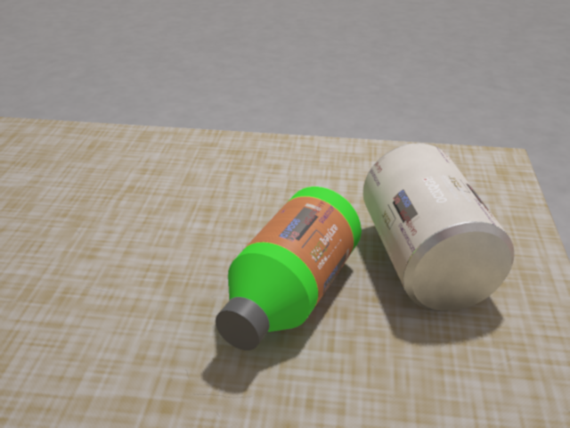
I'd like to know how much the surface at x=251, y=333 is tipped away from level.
approximately 89 degrees

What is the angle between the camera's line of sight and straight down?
approximately 55 degrees

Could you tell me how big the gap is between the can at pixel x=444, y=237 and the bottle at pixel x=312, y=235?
approximately 0.5 inches

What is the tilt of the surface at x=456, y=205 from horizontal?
approximately 1 degree

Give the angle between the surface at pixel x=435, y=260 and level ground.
approximately 90 degrees

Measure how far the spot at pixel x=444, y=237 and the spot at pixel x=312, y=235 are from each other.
approximately 3.2 inches

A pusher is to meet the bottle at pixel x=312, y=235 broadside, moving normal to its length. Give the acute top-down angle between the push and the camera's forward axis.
approximately 63 degrees

